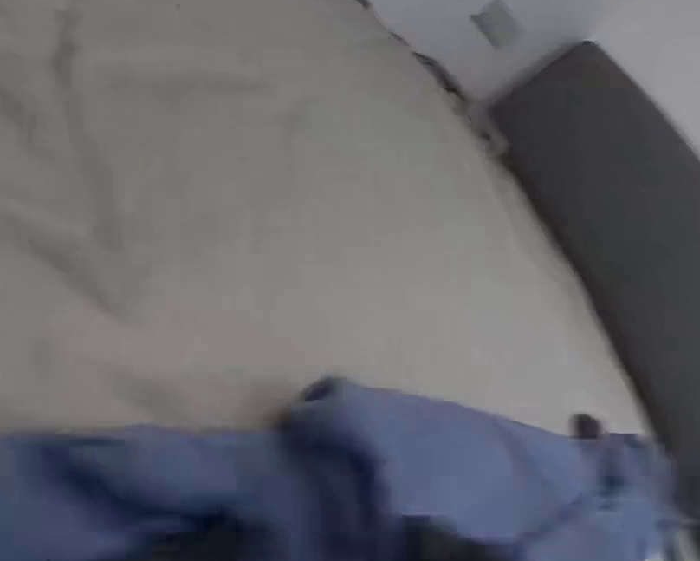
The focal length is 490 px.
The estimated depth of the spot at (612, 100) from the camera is 130.5cm.
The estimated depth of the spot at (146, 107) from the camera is 17.0cm.
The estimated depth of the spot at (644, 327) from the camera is 111.8cm.
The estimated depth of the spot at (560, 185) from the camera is 138.8cm.
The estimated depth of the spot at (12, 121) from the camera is 11.8cm.
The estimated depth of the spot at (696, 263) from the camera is 104.7cm.
